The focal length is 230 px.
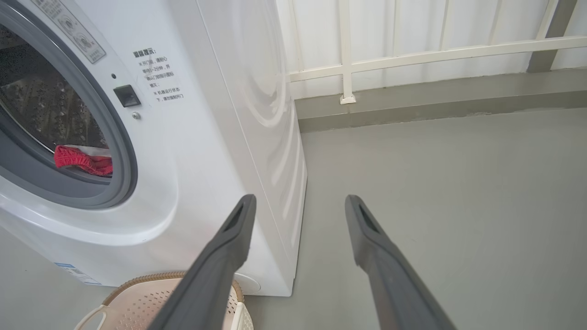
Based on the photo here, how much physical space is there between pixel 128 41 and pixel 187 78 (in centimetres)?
5.4

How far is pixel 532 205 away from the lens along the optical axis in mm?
504

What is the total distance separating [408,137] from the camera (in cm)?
78.0

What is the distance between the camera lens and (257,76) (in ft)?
1.103

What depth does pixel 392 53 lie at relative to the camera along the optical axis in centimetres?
88.6

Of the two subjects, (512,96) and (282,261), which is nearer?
(282,261)

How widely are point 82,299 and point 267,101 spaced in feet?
2.289

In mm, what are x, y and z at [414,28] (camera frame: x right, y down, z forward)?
(445, -495, 826)

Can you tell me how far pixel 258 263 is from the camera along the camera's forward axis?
379 millimetres

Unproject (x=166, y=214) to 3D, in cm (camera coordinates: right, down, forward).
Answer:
(-18.9, 7.8, 33.2)

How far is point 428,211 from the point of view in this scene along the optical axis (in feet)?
1.827

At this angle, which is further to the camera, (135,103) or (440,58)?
(440,58)

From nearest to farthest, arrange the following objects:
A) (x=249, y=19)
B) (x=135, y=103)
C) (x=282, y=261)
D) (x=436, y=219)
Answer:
(x=135, y=103) → (x=249, y=19) → (x=282, y=261) → (x=436, y=219)

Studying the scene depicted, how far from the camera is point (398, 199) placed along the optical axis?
1.982 ft

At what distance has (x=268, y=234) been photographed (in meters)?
0.352

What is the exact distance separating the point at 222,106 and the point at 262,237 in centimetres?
19.9

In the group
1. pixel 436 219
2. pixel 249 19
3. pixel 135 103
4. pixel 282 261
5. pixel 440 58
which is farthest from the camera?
pixel 440 58

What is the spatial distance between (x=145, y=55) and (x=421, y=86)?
101.4cm

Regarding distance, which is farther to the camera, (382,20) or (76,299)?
(382,20)

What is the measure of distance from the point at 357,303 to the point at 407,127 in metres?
0.631

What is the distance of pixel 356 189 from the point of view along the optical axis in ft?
2.177

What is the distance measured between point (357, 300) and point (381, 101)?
728 millimetres

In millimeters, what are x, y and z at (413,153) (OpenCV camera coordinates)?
(380, -28, 721)
